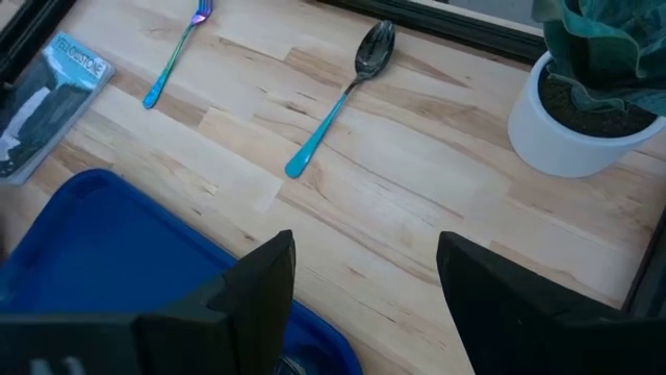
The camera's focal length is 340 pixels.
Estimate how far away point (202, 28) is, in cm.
48.8
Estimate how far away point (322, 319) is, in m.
0.31
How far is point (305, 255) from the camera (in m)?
0.35
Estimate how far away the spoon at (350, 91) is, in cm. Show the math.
Real span ≈ 20.1 cm
Edges: (299, 176), (392, 24)
Span in the image = sqrt((392 - 299)^2 + (176 - 24)^2) = 178 px
Depth = focal length * real span / span in the image = 340 * 20.1 / 178 = 38.4 cm
